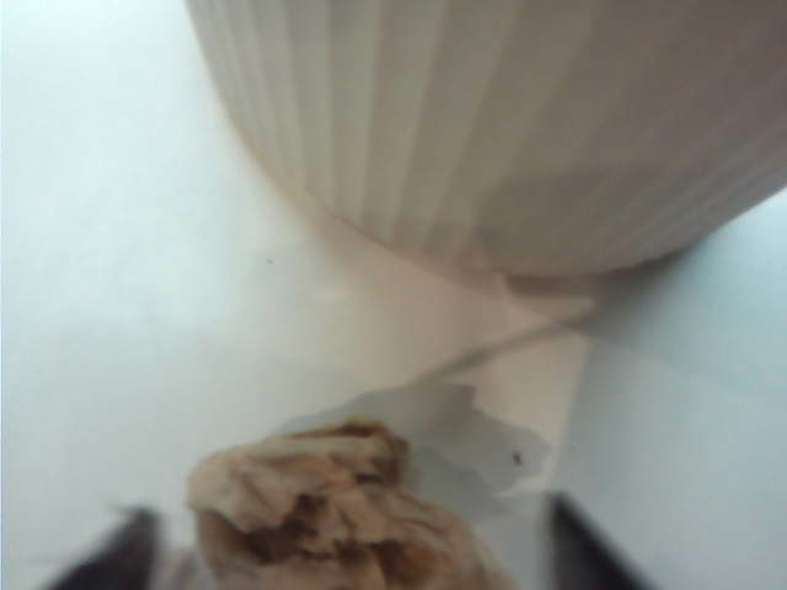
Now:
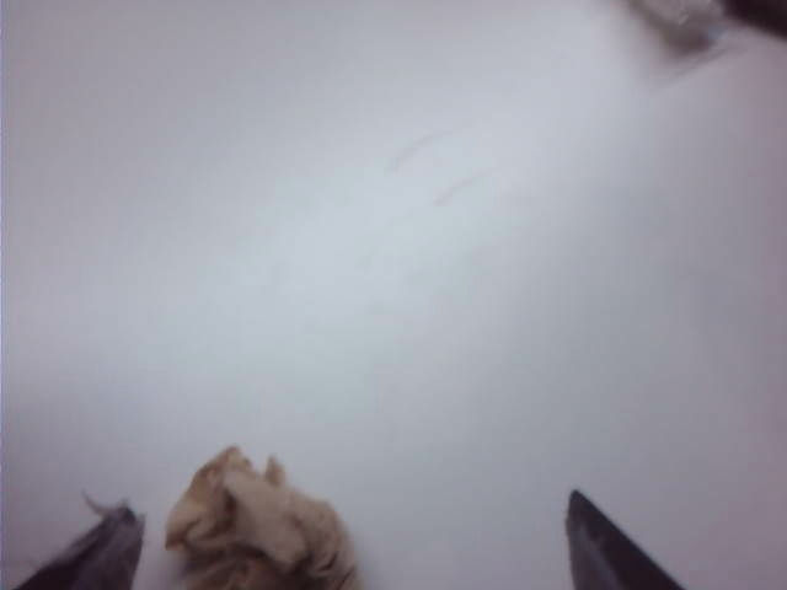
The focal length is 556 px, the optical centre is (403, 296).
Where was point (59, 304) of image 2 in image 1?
out of view
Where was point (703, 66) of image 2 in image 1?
out of view
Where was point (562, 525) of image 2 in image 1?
on the gripper
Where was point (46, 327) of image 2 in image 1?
out of view
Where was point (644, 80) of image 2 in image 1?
out of view
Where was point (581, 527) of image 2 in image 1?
on the gripper
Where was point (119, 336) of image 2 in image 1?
out of view
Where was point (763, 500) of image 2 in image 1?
out of view
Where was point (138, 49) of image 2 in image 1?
out of view
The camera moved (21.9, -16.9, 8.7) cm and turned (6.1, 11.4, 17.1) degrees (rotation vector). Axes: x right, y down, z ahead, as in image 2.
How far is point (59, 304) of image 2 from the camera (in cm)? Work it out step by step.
Match in image 1: out of view, so can't triangulate
Depth ≈ 19.6 cm
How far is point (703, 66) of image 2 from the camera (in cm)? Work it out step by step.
Match in image 1: out of view, so can't triangulate
Depth ≈ 36.3 cm
